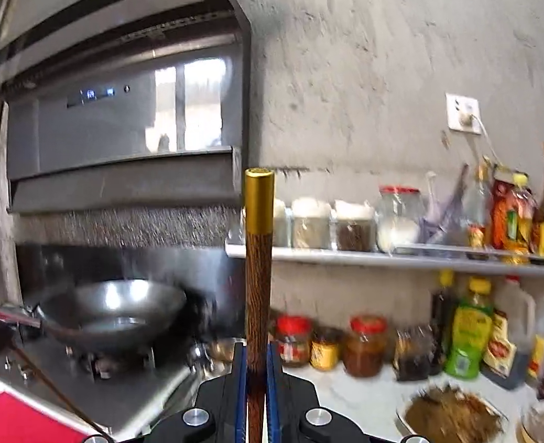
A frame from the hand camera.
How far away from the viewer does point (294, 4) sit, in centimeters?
That's 71.1 centimeters.
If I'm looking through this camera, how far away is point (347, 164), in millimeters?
It's about 719 millimeters away.
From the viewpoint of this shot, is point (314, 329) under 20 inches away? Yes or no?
No.
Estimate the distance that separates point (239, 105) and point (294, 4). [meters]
Just about 0.339 meters.
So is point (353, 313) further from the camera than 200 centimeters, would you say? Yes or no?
No.
